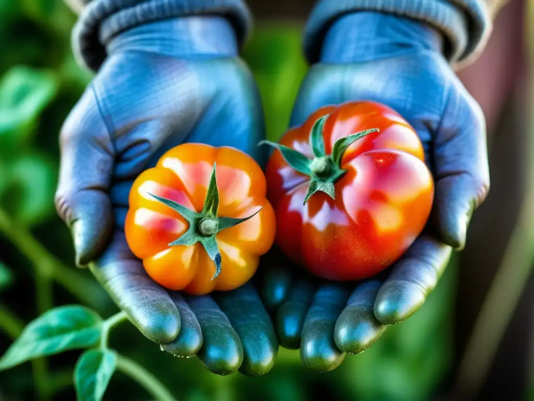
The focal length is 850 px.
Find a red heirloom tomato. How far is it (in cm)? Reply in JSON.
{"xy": [349, 190], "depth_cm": 40.9}
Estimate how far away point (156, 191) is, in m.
0.411
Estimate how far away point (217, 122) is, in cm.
48.8
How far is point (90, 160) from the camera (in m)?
0.437
